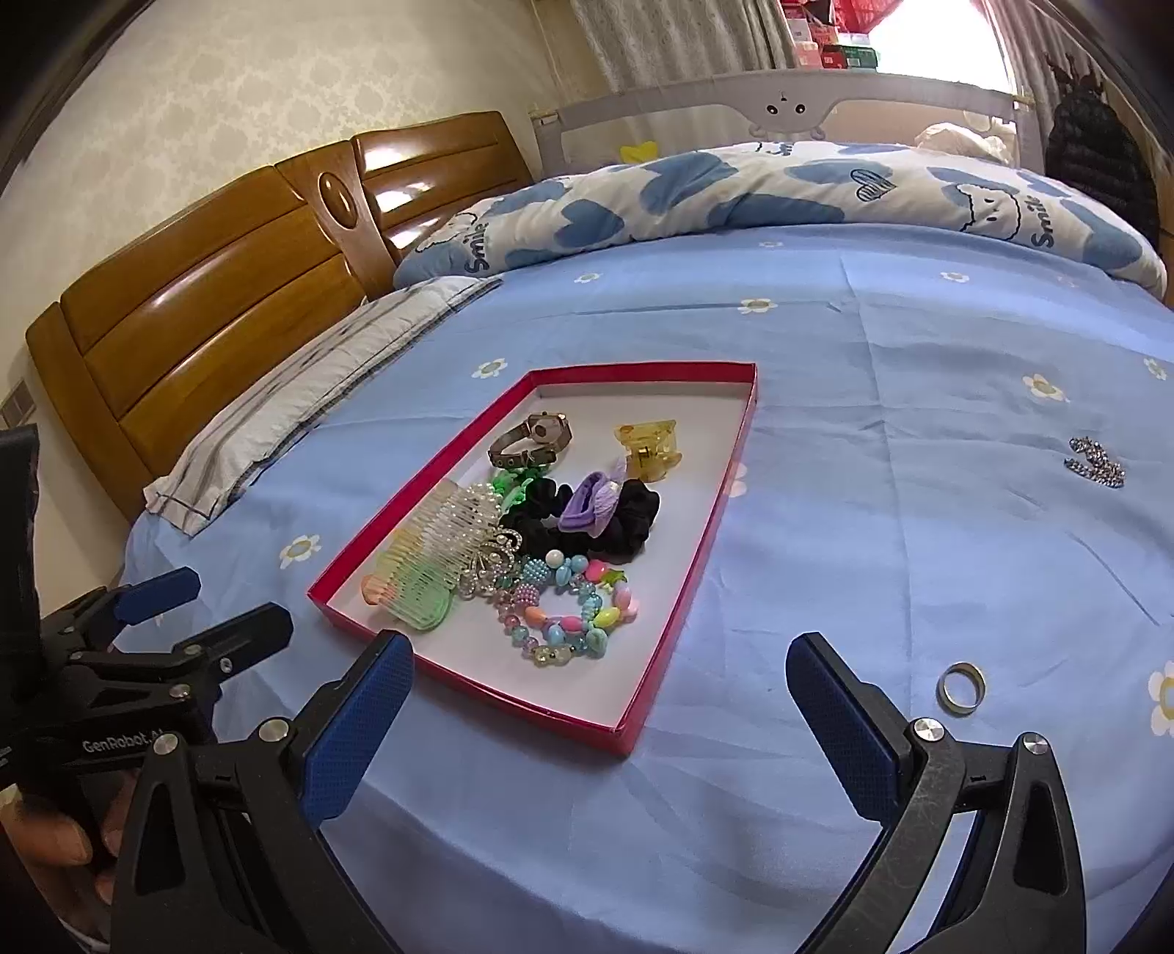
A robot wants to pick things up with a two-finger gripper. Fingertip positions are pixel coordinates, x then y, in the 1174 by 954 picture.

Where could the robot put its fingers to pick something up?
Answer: [[625, 680], [699, 666]]

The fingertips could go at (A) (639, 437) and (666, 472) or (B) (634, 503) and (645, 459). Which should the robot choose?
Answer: A

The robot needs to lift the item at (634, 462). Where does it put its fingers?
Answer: [[594, 460], [699, 458]]

